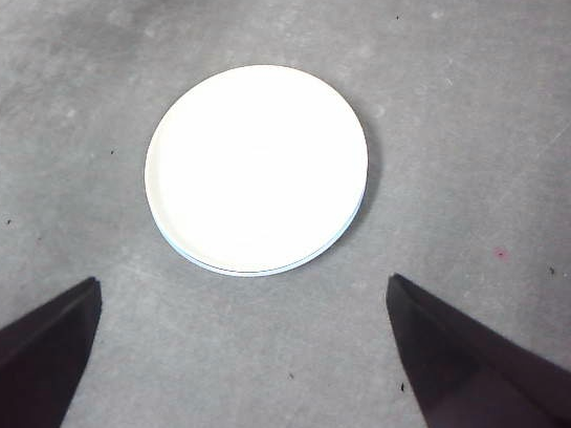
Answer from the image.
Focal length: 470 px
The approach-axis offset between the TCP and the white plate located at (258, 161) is 33.1 cm.
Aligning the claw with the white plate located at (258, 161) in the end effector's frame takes 1.4 cm to the right and 7.9 cm down.
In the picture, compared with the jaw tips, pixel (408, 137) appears higher.
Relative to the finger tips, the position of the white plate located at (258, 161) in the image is higher.
